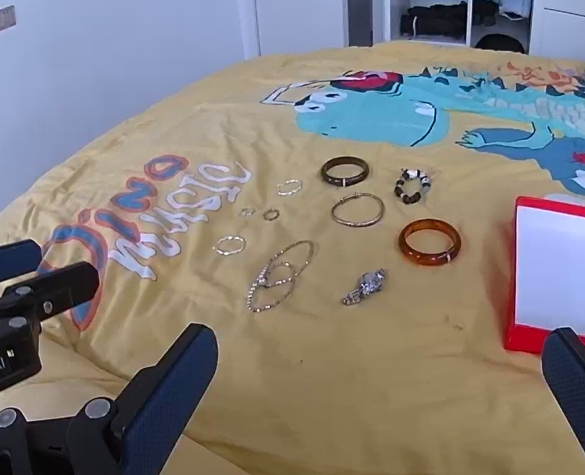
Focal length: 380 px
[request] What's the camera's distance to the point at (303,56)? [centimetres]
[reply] 131.7 centimetres
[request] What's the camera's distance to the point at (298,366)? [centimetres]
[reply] 37.5 centimetres
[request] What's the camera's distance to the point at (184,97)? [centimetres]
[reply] 118.0 centimetres
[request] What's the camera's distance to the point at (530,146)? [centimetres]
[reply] 58.1 centimetres
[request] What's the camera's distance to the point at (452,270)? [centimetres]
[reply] 41.7 centimetres
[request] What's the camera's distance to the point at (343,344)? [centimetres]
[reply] 38.2 centimetres
